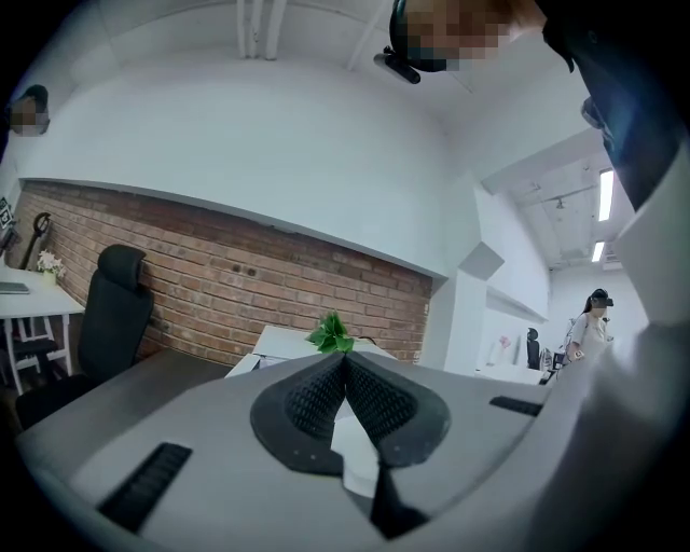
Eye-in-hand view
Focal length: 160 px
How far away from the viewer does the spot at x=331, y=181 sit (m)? 0.681
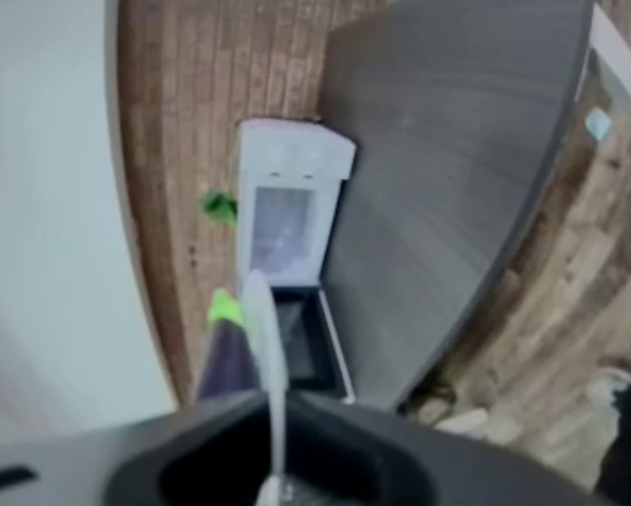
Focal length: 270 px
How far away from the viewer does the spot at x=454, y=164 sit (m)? 0.332
